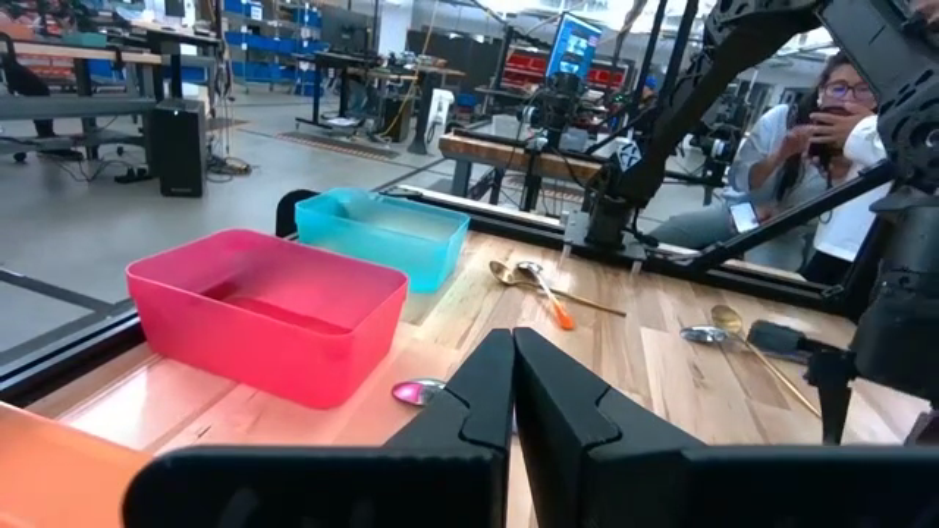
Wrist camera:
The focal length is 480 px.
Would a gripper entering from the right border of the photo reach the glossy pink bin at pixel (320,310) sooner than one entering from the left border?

no

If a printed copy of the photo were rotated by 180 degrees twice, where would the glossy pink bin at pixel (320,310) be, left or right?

left

